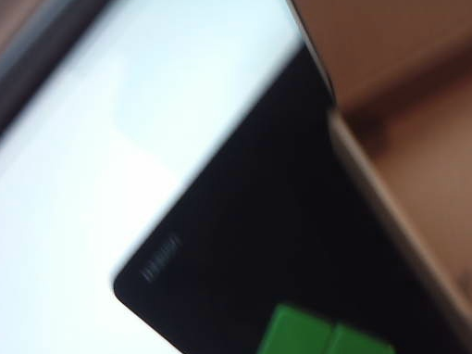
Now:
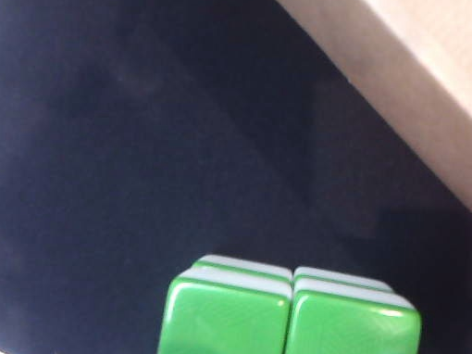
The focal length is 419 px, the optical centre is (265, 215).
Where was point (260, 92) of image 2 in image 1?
[337, 224]
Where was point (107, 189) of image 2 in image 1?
[242, 256]
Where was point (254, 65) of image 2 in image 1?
[336, 210]
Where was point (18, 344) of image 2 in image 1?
[168, 330]
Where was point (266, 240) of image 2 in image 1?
[322, 305]
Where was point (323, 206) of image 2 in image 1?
[359, 293]
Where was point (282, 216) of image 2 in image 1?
[335, 294]
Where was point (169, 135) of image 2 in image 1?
[283, 235]
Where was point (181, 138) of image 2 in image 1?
[289, 238]
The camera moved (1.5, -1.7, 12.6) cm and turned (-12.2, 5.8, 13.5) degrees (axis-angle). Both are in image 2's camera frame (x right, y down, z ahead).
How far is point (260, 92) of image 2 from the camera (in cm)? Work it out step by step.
Match in image 1: (337, 224)
Lens distortion: small
Corrected for the turn = (337, 224) rotated by (12.2, -5.8, -13.5) degrees = (285, 123)
Disparity in y = 123 - 92 = 31 px
Pixels from centre = 123 - 215 = -92 px
Depth = (focal length * move down - pixels from centre * move ahead) / disparity = (419 * (-1.7) - (-92) * 12.6) / 31 = (-712.3 - (-1159.2)) / 31 = 446.9 / 31 = 14.4 cm
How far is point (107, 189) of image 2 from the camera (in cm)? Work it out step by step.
Match in image 1: (242, 256)
Lens distortion: small
Corrected for the turn = (242, 256) rotated by (12.2, -5.8, -13.5) degrees = (199, 177)
Disparity in x = 199 - 107 = 92 px
Pixels from centre = 199 - 265 = -66 px
Depth = (focal length * move right - pixels from centre * move ahead) / disparity = (419 * 1.5 - (-66) * 12.6) / 92 = (628.5 - (-831.6)) / 92 = 1460.1 / 92 = 15.9 cm
